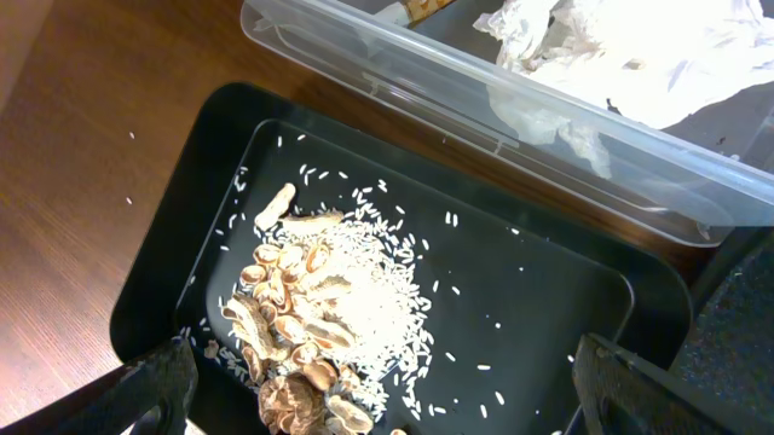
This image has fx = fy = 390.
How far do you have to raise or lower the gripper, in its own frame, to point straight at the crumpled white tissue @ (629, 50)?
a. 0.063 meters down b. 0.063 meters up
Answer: b
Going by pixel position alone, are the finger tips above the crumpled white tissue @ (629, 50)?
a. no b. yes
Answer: a
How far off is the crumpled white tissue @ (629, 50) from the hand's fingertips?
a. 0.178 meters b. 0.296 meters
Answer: a
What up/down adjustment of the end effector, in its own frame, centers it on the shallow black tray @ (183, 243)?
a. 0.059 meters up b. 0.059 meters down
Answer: b
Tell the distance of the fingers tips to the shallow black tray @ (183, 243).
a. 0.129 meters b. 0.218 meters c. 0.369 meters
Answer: b
